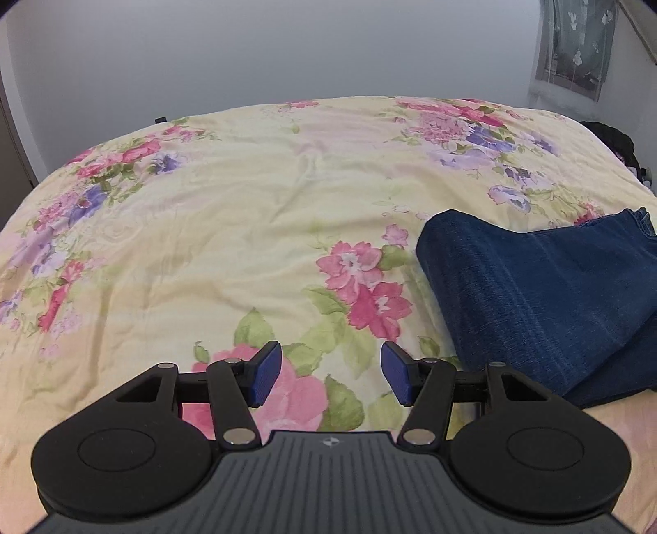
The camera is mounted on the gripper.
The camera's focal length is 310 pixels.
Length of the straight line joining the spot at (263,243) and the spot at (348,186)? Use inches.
Roughly 5.9in in a straight line.
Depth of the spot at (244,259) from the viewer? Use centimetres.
32.2cm, roughly.
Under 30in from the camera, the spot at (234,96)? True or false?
False
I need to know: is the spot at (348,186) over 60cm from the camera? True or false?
False
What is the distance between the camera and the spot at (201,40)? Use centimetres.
Looks like 123.2cm.
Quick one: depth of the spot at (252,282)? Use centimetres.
It's about 30.2cm away.
